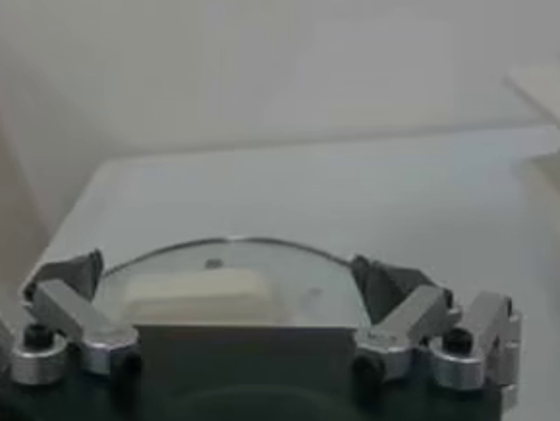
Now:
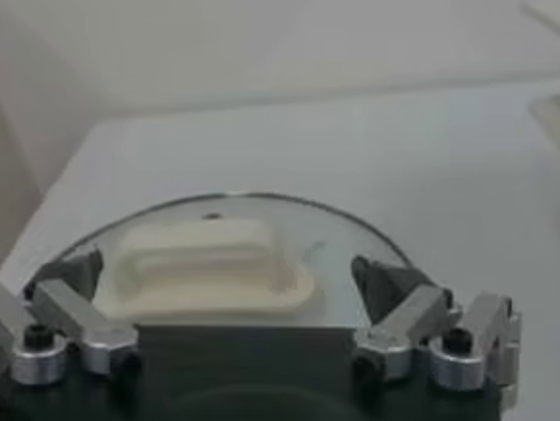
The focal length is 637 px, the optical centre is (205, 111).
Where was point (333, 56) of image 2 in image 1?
[331, 102]
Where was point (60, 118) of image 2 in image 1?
[67, 159]
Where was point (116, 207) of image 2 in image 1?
[121, 250]
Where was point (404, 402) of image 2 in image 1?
on the gripper
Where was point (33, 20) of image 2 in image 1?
[42, 64]
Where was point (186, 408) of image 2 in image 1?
on the gripper
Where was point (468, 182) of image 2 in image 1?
[460, 230]
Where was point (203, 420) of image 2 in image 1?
on the gripper
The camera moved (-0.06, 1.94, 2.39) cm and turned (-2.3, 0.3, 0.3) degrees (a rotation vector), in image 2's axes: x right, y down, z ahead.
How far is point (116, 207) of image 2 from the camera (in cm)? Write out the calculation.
In image 1: (121, 250)
Lens distortion: small
Corrected for the turn = (121, 250) rotated by (2.3, -0.3, -0.3) degrees = (119, 224)
Parallax in y = 224 - 207 = 17 px
Pixels from centre = 224 - 111 = 113 px
Depth = (focal length * move down - pixels from centre * move ahead) / parallax = (637 * 1.94 - 113 * 2.39) / 17 = (1235.78 - 270.07) / 17 = 965.71 / 17 = 56.8 cm
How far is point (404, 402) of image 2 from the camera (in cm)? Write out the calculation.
In image 1: it moves with the camera, so can't triangulate
Estimated depth ≈ 13.7 cm
